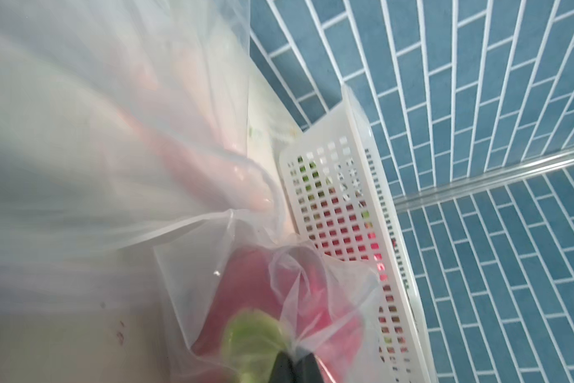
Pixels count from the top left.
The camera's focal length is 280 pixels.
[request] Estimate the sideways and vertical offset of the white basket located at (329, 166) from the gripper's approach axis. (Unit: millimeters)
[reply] Move the gripper 37 millimeters to the right and 20 millimeters down.
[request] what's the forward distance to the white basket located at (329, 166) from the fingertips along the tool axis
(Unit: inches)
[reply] Close to 8.5 inches.
